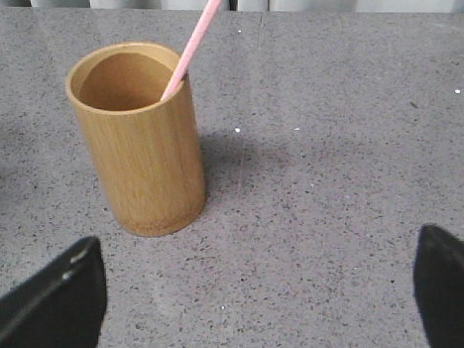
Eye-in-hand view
### Suppose the cup gets bumped rightward in the photo. Does that move it toward the centre?
yes

### Which side of the image, right or left, is farther from the cup?
right

